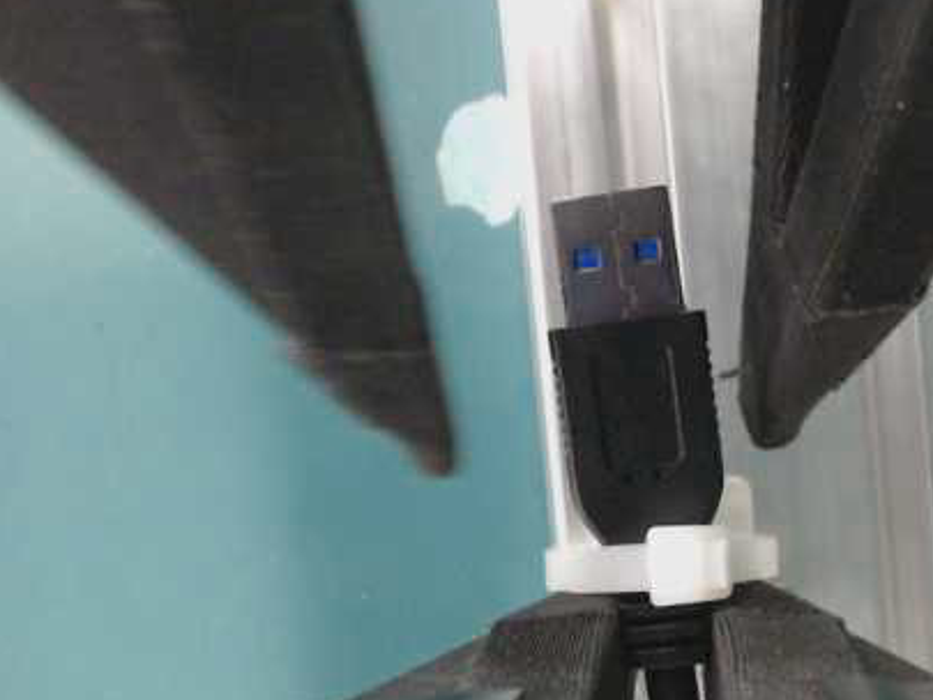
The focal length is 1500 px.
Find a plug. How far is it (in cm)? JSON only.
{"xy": [639, 420], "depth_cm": 14.9}
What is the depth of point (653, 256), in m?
0.149
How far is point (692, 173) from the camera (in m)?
0.198
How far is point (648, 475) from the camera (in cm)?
15.0
